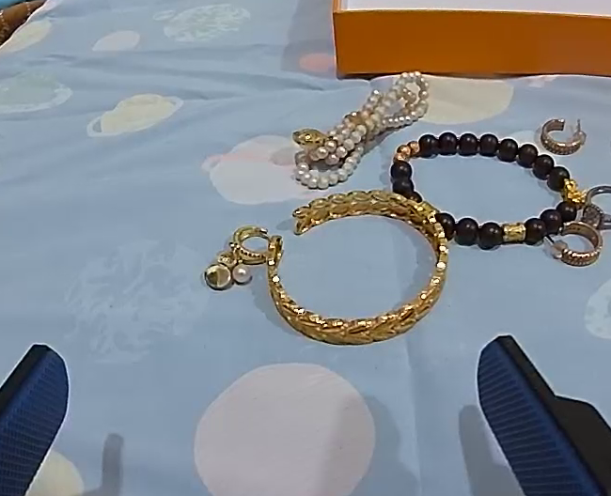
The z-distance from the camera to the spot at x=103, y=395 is 0.159 m.
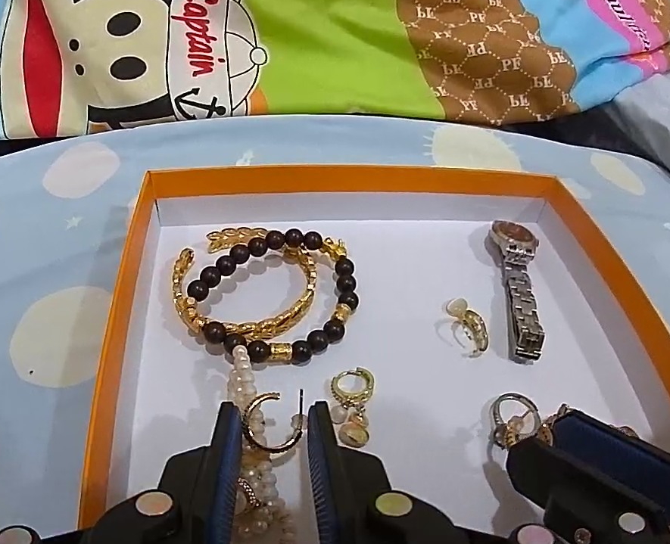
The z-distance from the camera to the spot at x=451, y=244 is 0.219 m.
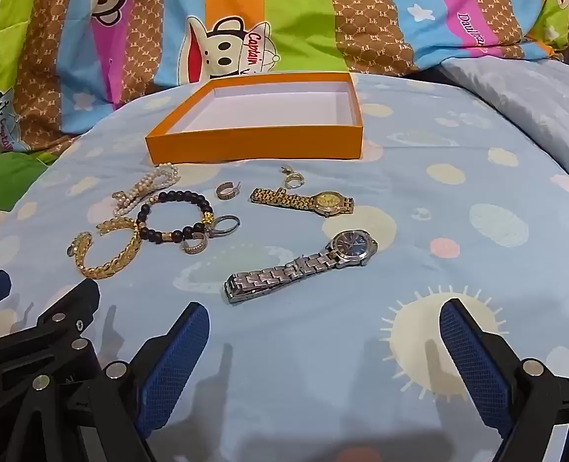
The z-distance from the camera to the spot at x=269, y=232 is 0.204 m.
